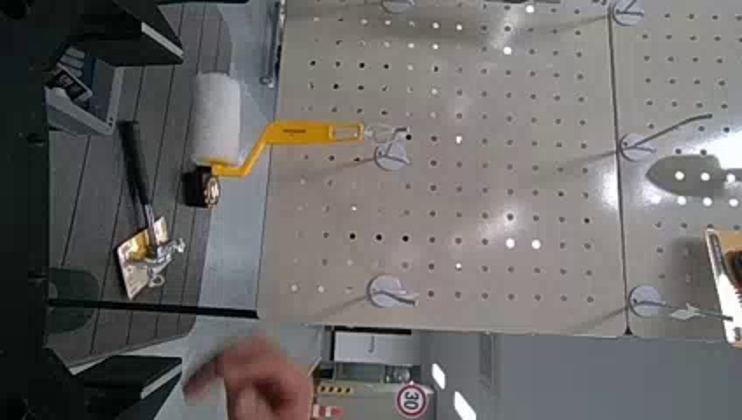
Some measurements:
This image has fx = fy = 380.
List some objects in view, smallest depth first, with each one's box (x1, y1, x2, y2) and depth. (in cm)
- yellow paint roller: [182, 74, 364, 208]; 33.8 cm
- metal pegboard hook: [368, 275, 418, 308]; 39.8 cm
- metal pegboard hook: [628, 285, 733, 322]; 40.0 cm
- beige pegboard: [259, 0, 626, 336]; 41.7 cm
- metal pegboard hook: [374, 142, 411, 172]; 42.5 cm
- metal pegboard hook: [618, 114, 712, 163]; 43.0 cm
- beige pegboard: [612, 0, 742, 340]; 45.0 cm

